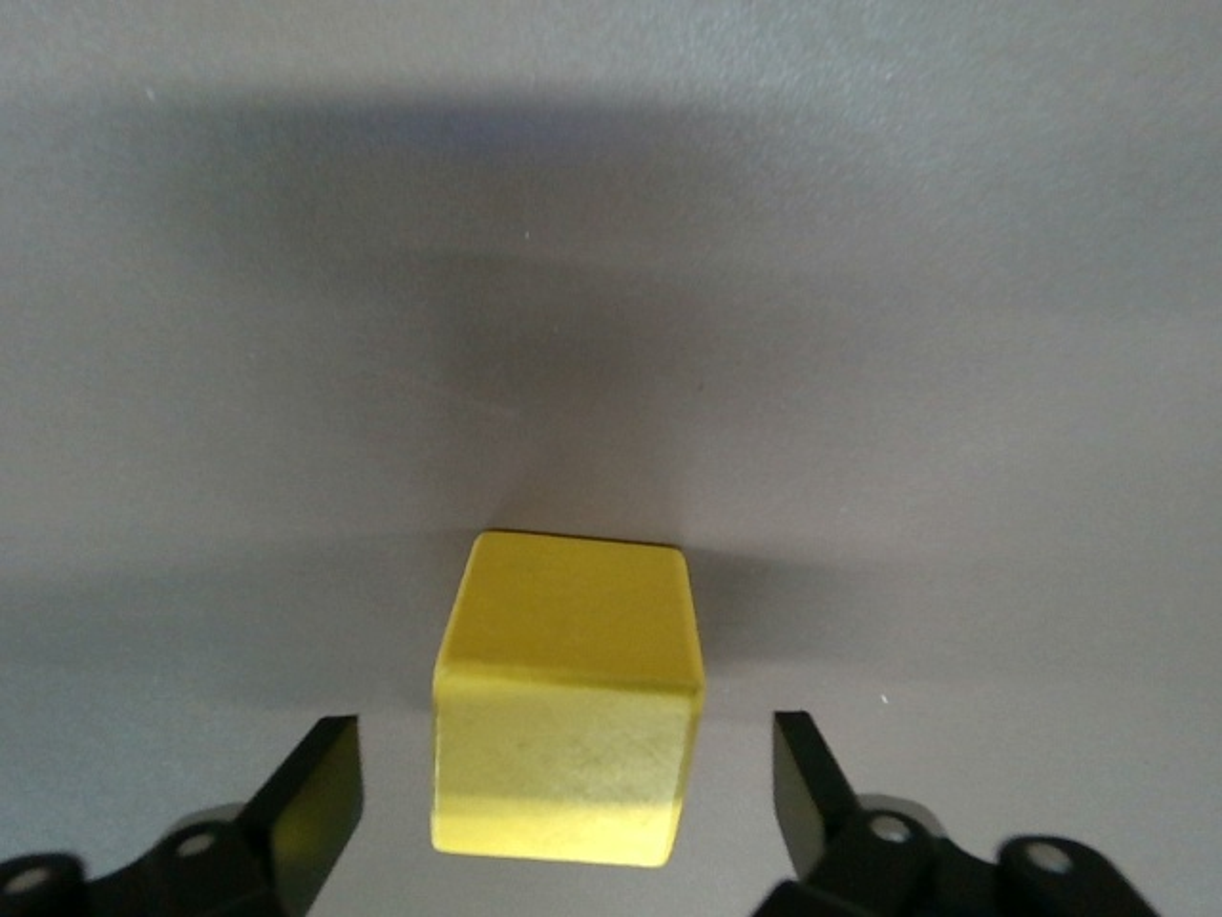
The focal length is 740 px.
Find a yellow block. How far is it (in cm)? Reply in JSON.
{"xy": [568, 723], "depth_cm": 13.6}
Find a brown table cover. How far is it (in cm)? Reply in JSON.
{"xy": [611, 287], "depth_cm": 15.1}
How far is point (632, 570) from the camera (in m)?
0.167
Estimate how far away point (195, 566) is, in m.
0.179
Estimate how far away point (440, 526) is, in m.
0.174
